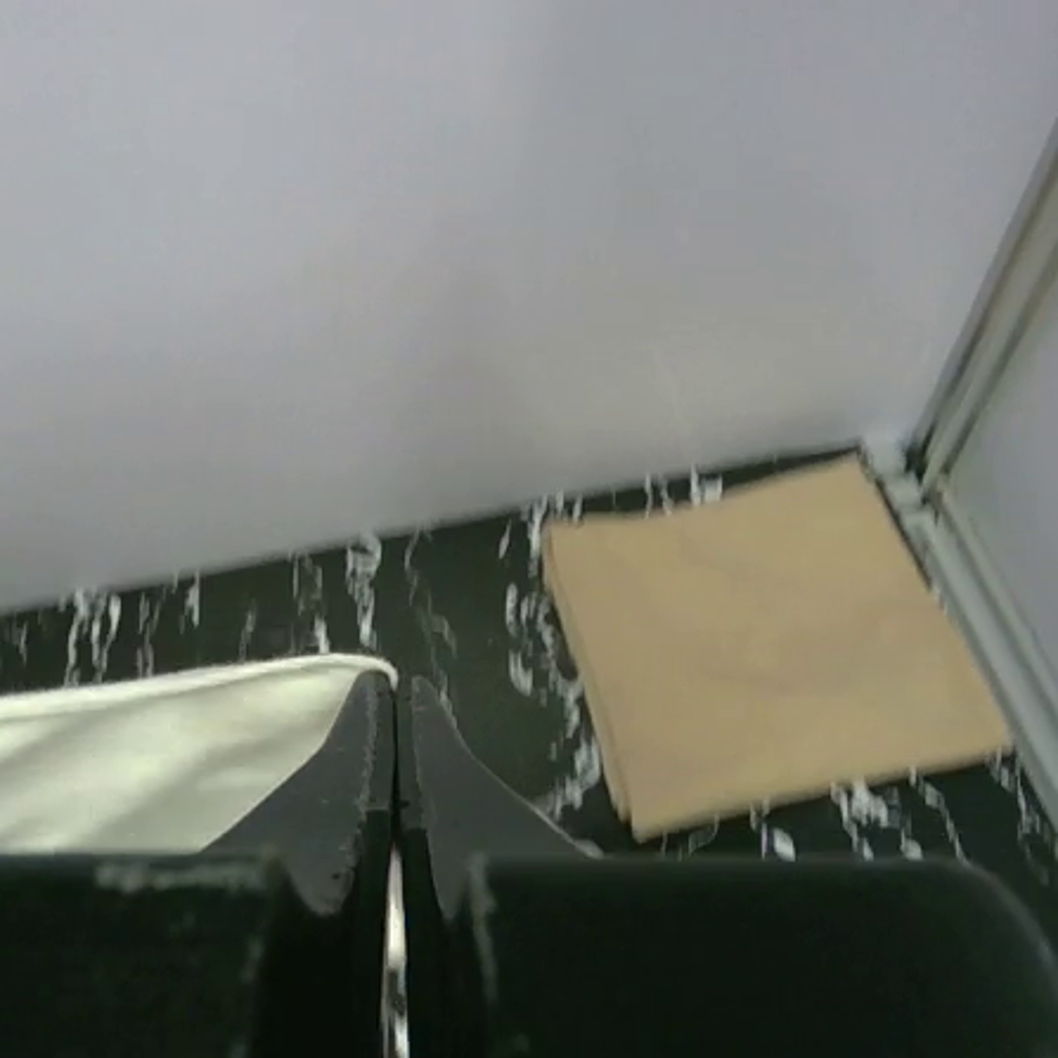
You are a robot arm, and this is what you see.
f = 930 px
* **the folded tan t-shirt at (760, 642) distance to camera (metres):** 0.58
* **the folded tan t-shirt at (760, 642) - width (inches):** 9
